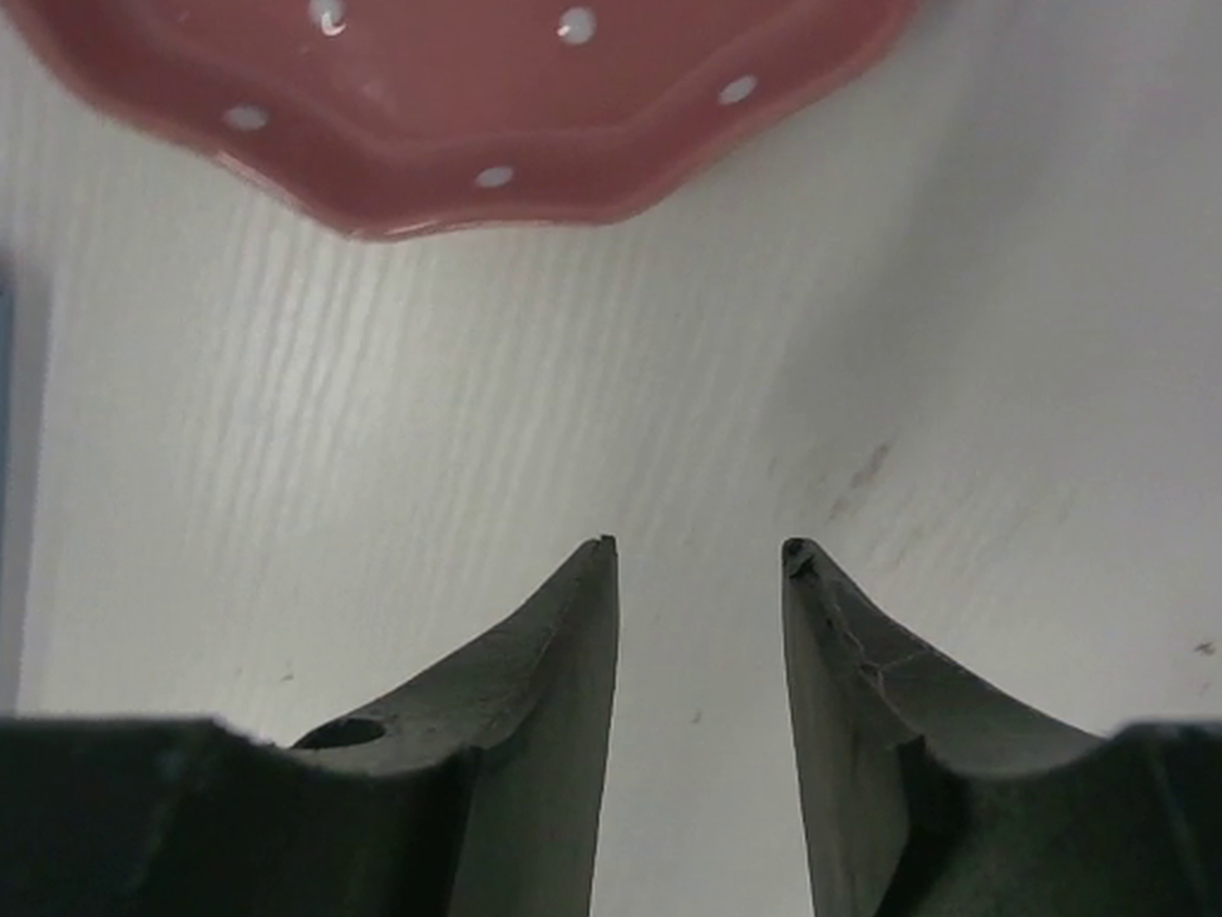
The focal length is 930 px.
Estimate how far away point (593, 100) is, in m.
0.17
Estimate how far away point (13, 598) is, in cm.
22.9
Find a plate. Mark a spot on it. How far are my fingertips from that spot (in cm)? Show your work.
Where the fingertips would meet: pixel (699, 551), depth ≈ 14.9 cm
Plate: pixel (417, 53), depth ≈ 17.2 cm
Ahead = object depth - fingertip depth = 17.2 - 14.9 = 2.3 cm
Right of the fingertips ≈ -5.3 cm
Down from the fingertips ≈ -9.0 cm
Distance = √(ahead² + right² + down²) = √(2.3² + (-5.3)² + (-9.0)²) = 10.7 cm
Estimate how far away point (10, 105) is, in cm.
18.5
